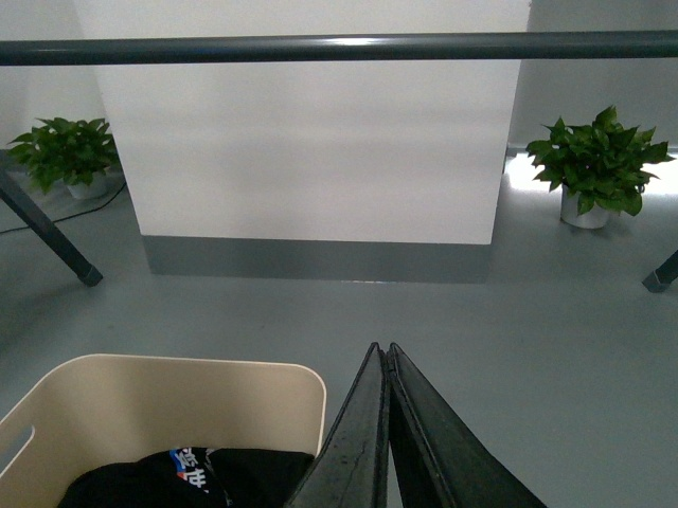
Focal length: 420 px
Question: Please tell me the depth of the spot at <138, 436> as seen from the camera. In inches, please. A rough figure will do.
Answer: 23 inches.

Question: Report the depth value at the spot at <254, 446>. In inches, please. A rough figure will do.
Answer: 23 inches.

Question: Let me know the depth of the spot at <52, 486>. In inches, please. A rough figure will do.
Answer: 20 inches.

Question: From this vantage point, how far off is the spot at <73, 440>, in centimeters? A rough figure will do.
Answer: 54 centimeters.

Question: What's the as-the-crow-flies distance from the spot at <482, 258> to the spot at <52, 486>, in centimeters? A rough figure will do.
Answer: 90 centimeters.

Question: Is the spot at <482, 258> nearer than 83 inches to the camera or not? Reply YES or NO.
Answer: YES.

